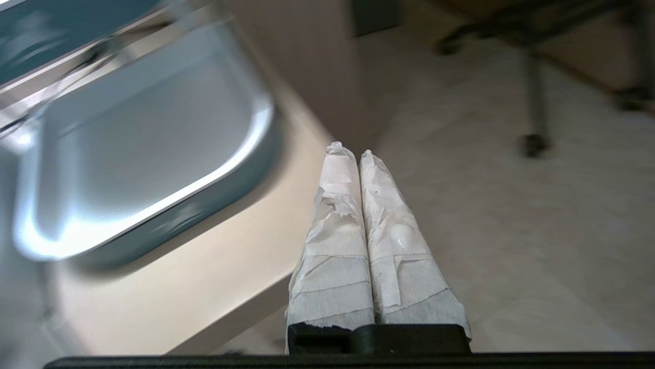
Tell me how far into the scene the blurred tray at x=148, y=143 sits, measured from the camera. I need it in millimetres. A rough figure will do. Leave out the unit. 517
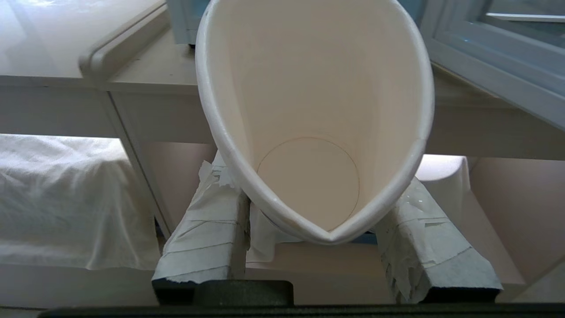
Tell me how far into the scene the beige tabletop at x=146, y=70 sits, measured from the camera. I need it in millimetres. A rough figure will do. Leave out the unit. 390
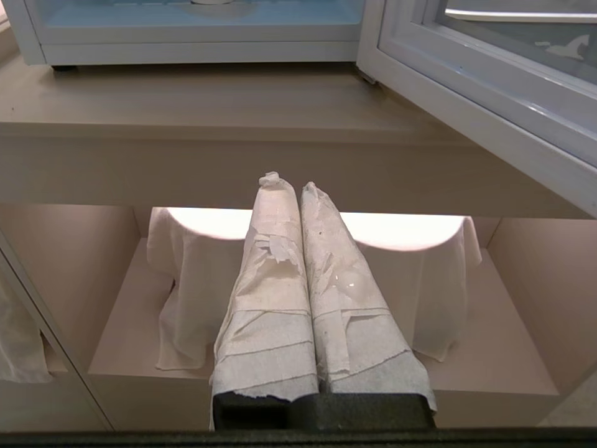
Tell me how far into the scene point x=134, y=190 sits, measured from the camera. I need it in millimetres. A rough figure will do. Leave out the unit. 403
